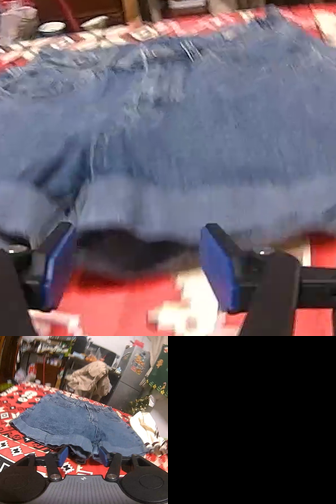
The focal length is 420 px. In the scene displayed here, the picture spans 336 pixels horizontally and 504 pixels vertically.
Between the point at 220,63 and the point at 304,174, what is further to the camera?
the point at 220,63

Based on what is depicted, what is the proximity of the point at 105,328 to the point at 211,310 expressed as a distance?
0.06 m

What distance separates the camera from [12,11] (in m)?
1.98

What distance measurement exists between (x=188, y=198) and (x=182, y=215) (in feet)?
0.07

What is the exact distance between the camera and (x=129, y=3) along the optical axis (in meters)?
1.90

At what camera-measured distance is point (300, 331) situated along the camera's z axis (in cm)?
21.4

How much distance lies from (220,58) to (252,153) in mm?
172

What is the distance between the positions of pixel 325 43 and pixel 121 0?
1673 mm

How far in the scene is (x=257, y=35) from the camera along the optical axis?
0.48m

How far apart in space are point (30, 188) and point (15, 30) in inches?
79.13

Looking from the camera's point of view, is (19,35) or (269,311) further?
(19,35)

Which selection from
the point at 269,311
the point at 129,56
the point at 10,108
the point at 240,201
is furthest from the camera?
the point at 129,56

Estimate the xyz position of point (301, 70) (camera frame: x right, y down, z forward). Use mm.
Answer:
(136, -96, 402)

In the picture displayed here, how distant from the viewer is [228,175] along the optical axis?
0.31 meters

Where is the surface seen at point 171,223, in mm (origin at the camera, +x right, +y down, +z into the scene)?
(2, 35, 261)

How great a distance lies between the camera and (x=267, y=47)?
17.87 inches

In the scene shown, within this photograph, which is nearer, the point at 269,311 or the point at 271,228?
the point at 269,311

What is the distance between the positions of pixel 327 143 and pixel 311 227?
0.08 m

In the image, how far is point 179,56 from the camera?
0.48m

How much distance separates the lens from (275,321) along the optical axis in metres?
0.07

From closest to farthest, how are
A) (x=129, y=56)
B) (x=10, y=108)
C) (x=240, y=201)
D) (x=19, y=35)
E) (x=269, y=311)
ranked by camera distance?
1. (x=269, y=311)
2. (x=240, y=201)
3. (x=10, y=108)
4. (x=129, y=56)
5. (x=19, y=35)

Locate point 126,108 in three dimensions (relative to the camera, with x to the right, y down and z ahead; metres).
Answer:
(-0.041, -0.058, 0.405)

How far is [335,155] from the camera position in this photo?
30.2 cm
